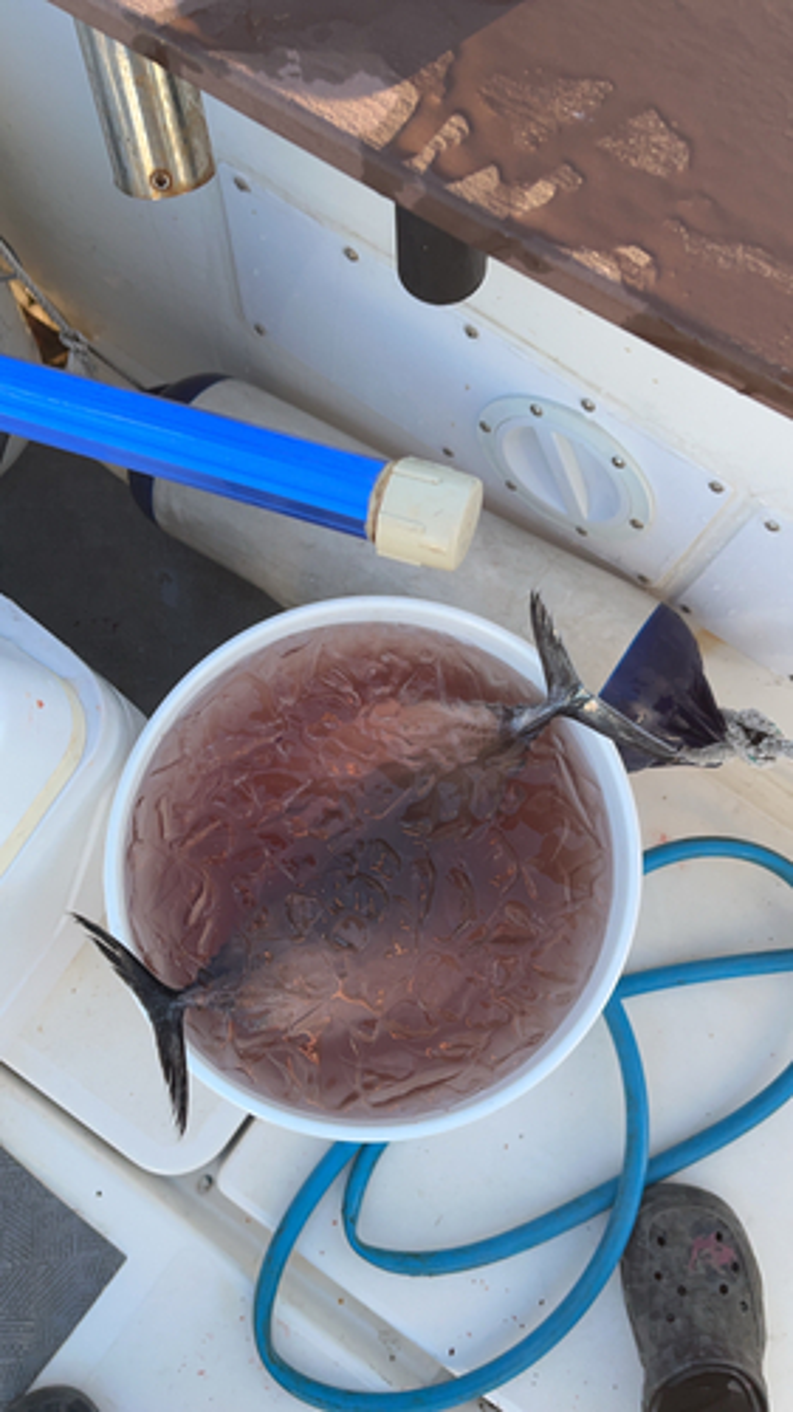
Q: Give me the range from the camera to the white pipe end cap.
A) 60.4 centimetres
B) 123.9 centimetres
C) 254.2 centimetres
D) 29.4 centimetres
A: A
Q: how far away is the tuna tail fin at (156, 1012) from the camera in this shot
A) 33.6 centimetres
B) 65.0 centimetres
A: B
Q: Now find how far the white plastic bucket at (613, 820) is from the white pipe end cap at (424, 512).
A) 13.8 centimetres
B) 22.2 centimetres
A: B
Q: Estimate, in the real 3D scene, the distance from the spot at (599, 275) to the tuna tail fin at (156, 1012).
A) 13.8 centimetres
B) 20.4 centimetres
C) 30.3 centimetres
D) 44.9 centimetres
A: D
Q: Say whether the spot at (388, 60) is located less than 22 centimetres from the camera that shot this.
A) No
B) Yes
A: A
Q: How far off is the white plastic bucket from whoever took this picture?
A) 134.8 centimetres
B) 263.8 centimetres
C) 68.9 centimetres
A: C
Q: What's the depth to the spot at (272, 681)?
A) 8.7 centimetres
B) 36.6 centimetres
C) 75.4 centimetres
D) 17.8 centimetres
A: C
